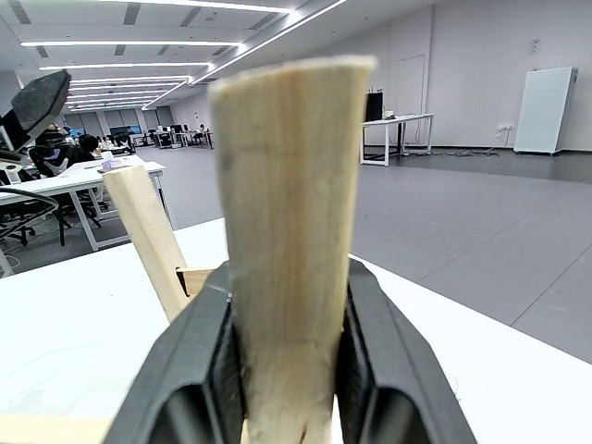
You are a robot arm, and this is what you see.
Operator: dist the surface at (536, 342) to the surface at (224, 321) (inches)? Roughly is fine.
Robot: approx. 15 in
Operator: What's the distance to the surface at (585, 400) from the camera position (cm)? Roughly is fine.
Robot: approx. 24 cm
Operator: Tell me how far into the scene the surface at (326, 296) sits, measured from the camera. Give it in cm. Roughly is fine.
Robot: approx. 6 cm
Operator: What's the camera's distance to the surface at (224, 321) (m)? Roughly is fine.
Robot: approx. 0.06 m
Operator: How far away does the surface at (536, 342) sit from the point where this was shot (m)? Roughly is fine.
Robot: approx. 0.30 m
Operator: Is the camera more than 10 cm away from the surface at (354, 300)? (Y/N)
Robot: N
